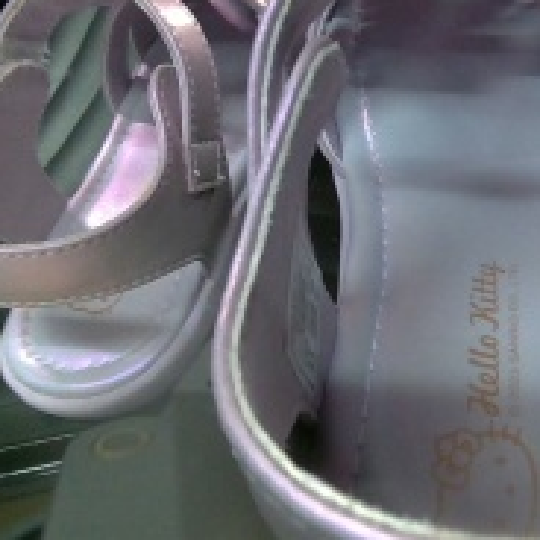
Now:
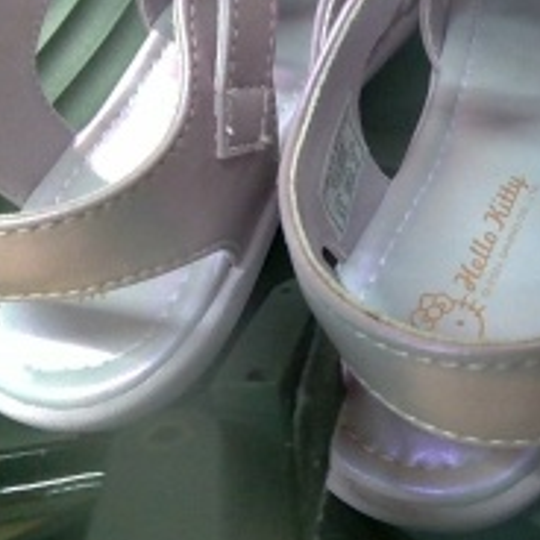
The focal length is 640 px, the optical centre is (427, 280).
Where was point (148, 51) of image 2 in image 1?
[116, 130]
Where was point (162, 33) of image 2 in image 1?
[125, 116]
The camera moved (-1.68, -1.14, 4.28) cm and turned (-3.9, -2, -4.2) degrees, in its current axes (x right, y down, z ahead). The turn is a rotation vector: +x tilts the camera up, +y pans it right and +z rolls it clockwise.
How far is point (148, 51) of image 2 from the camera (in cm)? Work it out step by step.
Match in image 1: (116, 130)
Lens distortion: small
Without the rotation = (116, 130) rotated by (3.9, 2, 4.2) degrees = (151, 64)
Disparity in y = 64 - 51 = 13 px
Pixels from centre = 64 - 280 = -216 px
Depth = (focal length * move down - pixels from centre * move ahead) / disparity = (640 * (-1.14) - (-216) * 4.28) / 13 = (-729.6 - (-924.48)) / 13 = 194.88 / 13 = 15.0 cm
